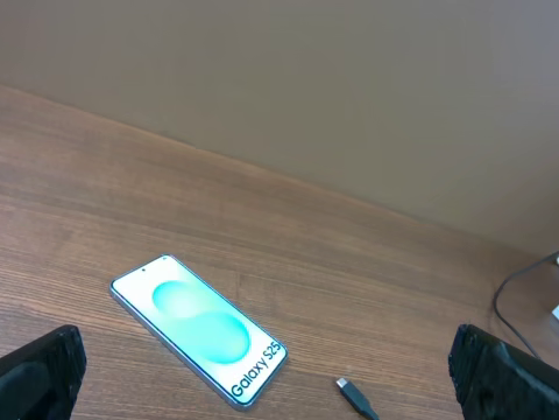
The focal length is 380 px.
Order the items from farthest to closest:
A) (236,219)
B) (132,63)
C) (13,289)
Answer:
(132,63), (236,219), (13,289)

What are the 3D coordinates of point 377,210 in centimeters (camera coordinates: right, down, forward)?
(17.4, 0.1, 67.3)

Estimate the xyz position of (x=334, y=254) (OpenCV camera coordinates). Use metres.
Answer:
(0.071, 0.058, 0.490)

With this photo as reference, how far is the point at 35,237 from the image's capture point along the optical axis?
321mm

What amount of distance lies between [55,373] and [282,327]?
28.1 centimetres

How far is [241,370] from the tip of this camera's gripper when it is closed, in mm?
214

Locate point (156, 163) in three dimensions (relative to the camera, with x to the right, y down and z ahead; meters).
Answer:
(-0.167, -0.062, 0.510)

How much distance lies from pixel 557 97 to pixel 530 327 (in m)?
0.373

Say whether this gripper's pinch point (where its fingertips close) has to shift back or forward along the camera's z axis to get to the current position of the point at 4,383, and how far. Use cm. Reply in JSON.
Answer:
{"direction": "back", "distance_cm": 3.0}

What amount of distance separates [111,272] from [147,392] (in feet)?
0.379

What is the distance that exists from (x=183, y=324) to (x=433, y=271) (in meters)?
0.400

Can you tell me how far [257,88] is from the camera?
22.37 inches

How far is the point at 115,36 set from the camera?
51.3 cm

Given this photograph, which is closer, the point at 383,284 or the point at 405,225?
the point at 383,284

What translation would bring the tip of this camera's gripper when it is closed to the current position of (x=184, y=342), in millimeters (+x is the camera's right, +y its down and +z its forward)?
(-71, 68, 194)

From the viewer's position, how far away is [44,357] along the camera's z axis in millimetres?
77

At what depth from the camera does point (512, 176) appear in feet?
2.283

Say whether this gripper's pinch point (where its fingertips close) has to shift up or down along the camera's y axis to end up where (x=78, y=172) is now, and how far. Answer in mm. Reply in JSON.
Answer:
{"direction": "up", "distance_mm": 77}

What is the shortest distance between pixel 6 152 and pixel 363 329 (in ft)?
1.410

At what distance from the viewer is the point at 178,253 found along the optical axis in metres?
0.376

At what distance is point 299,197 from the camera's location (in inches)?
23.26

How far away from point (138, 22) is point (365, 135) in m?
0.378

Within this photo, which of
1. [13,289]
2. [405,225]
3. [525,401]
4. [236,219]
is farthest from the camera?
[405,225]

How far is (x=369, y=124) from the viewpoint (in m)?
0.616

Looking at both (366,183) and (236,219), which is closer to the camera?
(236,219)

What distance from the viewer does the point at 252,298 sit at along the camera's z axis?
0.364m

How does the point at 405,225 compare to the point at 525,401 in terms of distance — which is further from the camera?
the point at 405,225
